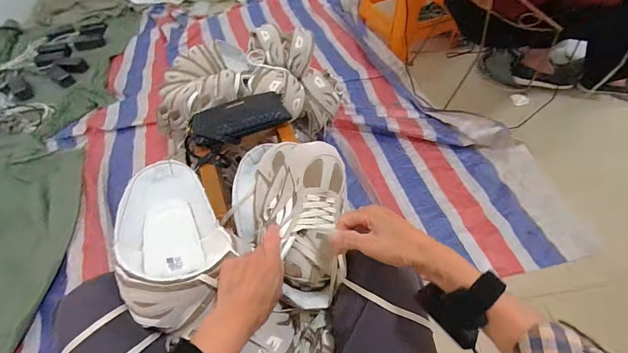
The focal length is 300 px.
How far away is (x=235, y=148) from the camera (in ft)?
2.213

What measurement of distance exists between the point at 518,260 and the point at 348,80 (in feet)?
2.851

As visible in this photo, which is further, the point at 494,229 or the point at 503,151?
the point at 503,151

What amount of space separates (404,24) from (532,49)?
0.495 meters

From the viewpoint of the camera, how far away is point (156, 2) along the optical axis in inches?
62.74

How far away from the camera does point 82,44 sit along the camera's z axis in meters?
1.421

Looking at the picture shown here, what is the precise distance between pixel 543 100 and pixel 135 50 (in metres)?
1.704

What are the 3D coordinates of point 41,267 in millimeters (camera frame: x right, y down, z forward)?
(-732, 244, 820)

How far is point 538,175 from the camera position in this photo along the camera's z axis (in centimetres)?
92.9

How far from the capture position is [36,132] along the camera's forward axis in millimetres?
1092

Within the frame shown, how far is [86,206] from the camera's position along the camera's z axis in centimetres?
95.6

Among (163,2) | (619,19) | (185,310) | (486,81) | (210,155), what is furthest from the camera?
(163,2)

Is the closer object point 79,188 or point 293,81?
point 293,81

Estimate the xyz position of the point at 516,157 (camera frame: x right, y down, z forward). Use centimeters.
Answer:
(65.0, -6.0, 97.7)

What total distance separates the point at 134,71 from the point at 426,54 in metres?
1.257

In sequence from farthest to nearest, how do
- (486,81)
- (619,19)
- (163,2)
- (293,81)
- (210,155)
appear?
(163,2) → (486,81) → (619,19) → (293,81) → (210,155)

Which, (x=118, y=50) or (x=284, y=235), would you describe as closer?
(x=284, y=235)

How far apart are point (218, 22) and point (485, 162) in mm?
1396

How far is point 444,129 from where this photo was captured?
105.8cm

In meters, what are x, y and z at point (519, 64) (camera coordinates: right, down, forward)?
(0.805, -0.437, 1.195)

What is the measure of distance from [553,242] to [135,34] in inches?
73.37

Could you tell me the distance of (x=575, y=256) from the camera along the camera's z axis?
0.819 metres

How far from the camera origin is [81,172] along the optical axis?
3.336 ft
